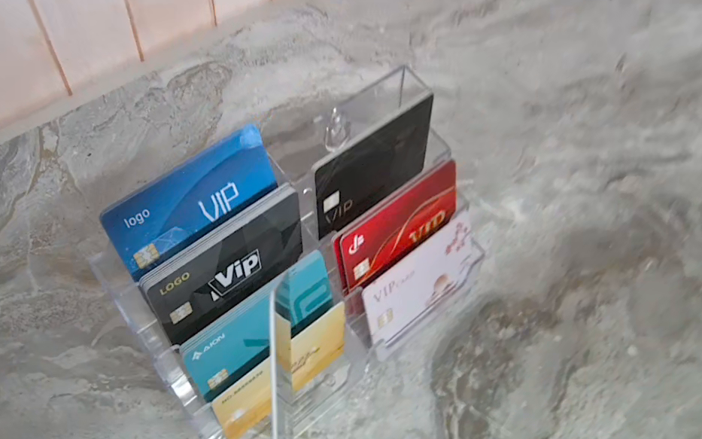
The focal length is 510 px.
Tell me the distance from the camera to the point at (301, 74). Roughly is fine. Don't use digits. Forty-four centimetres.
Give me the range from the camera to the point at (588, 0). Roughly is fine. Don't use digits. Fifty-three centimetres.
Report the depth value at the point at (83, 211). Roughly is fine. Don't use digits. Thirty-four centimetres.
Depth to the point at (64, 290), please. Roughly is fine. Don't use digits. Thirty centimetres.
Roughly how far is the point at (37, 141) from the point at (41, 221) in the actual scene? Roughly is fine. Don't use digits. Seven centimetres.
